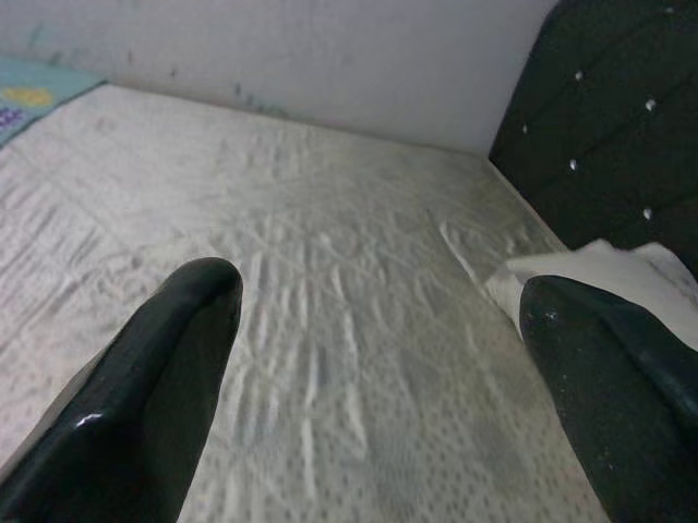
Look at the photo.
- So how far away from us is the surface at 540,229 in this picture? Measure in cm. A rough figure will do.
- The surface at 540,229 sits about 111 centimeters away.
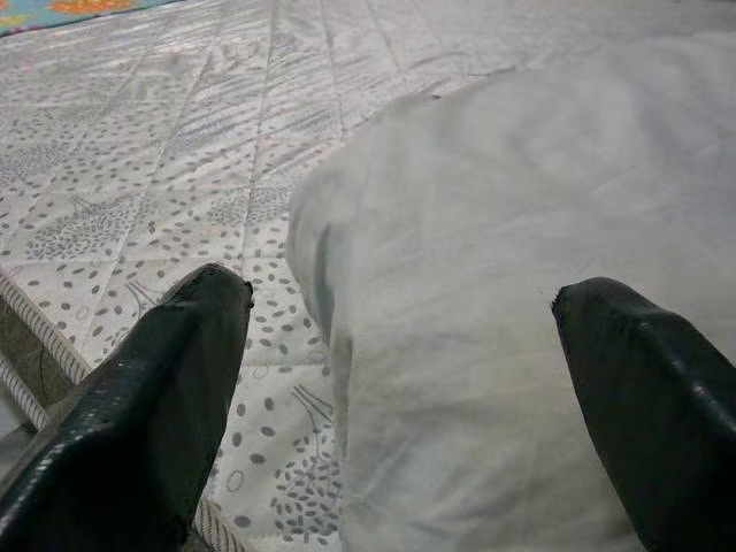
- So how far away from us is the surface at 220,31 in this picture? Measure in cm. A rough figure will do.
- The surface at 220,31 sits about 80 centimeters away.
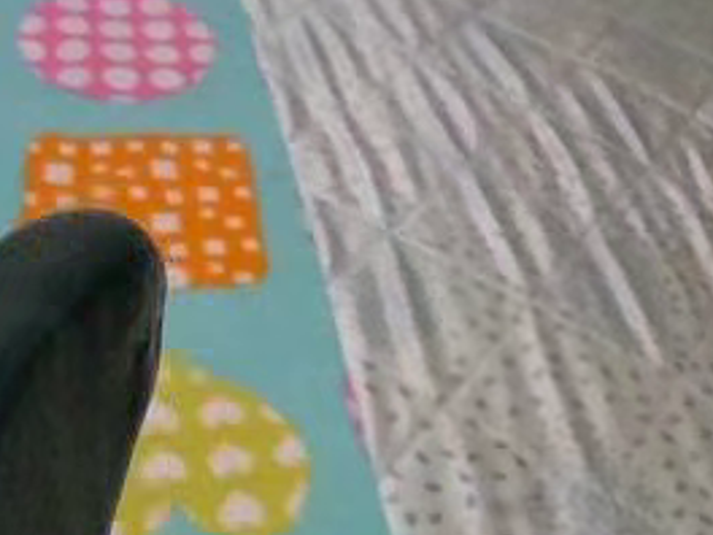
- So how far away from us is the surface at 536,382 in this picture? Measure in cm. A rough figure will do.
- The surface at 536,382 sits about 58 centimeters away.
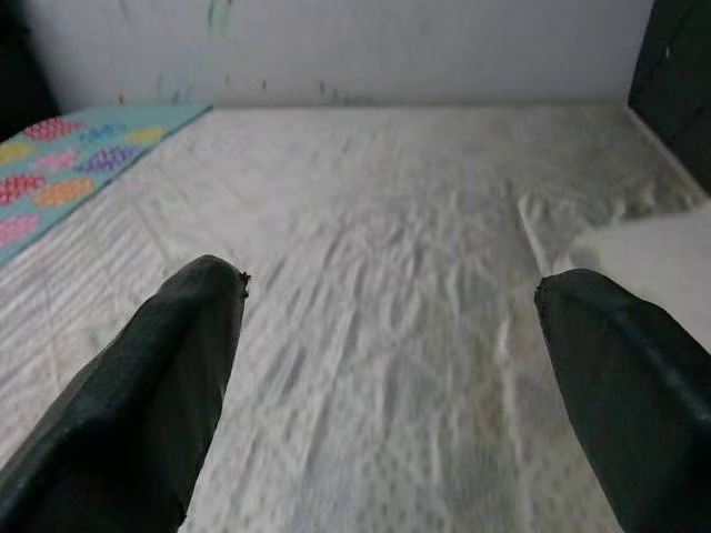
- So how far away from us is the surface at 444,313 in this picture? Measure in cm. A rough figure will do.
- The surface at 444,313 sits about 61 centimeters away.
